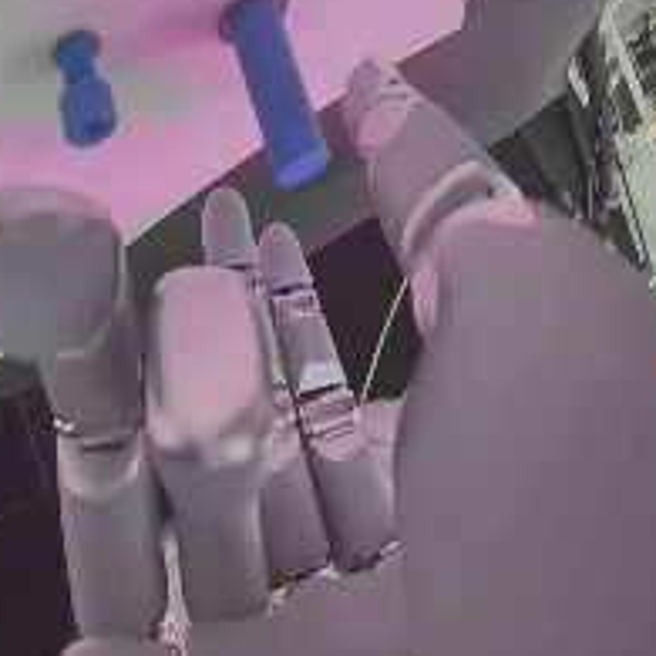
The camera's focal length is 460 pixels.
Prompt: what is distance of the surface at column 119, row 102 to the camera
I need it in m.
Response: about 0.130 metres

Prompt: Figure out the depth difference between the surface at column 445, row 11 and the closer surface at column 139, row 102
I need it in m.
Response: about 0.051 metres

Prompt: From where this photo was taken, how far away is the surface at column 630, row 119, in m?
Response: about 2.858 metres

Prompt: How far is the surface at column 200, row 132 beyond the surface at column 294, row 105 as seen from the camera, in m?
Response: about 0.065 metres

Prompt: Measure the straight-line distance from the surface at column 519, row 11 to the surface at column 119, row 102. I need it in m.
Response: about 0.218 metres

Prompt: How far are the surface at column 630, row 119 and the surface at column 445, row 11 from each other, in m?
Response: about 3.701 metres

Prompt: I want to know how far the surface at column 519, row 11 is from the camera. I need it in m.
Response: about 0.223 metres

